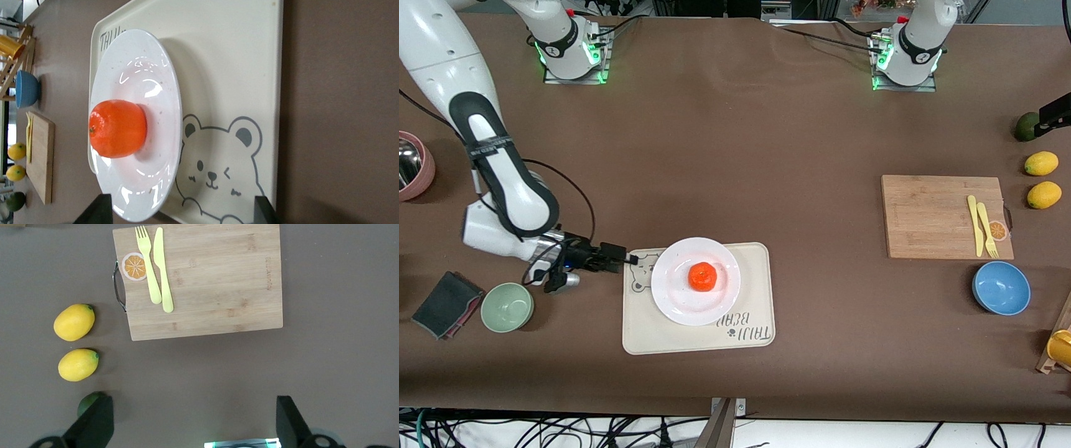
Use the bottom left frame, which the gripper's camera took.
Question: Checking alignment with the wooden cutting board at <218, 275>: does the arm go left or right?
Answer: right

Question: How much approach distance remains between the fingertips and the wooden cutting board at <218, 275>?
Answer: about 41 centimeters

